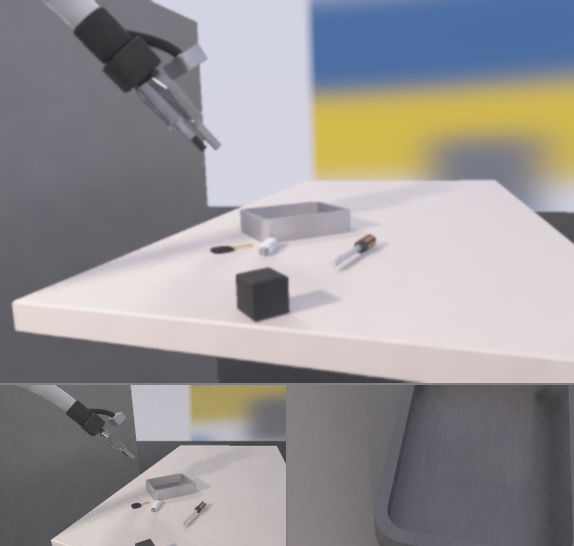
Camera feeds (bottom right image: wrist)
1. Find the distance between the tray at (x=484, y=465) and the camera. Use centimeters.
It's 26.3cm away.
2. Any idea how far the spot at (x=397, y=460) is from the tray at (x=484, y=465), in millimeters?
Roughly 63mm in a straight line.
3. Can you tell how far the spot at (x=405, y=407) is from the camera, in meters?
Somewhere near 0.243m.
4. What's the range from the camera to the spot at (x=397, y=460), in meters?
The camera is 0.227m from the spot at (x=397, y=460).
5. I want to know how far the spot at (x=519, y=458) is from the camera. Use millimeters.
I'd estimate 268mm.
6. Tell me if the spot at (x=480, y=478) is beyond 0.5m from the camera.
No.
